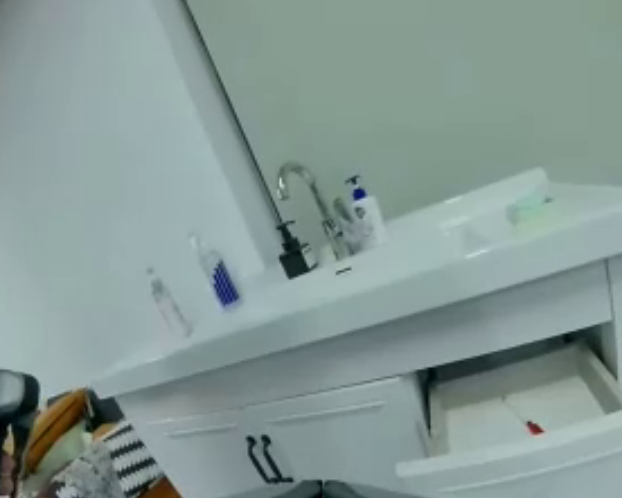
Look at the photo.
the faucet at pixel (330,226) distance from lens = 0.834 metres
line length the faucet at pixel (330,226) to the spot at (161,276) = 0.678 metres
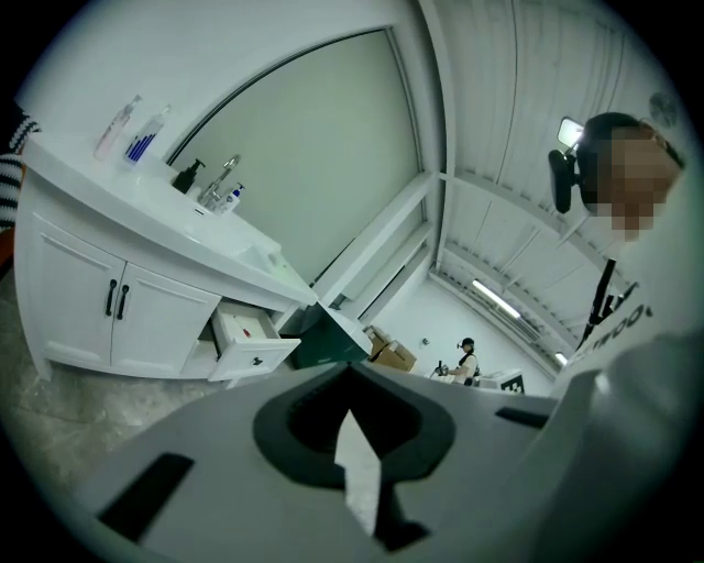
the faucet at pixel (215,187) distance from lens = 0.520 metres
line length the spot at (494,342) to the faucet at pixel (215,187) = 5.432 metres
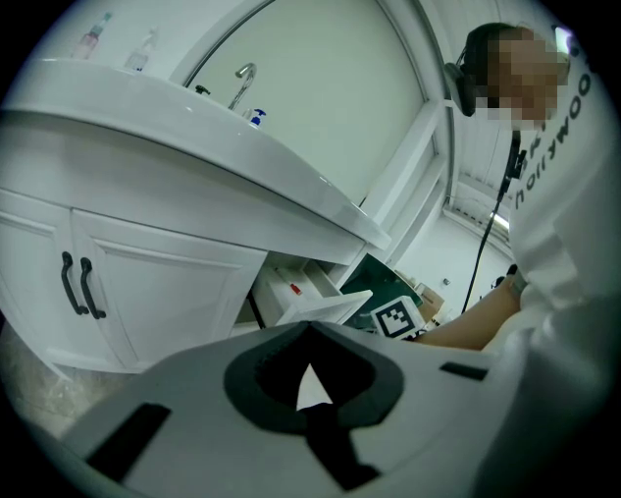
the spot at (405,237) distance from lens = 2.590 metres
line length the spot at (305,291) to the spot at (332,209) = 0.301 metres
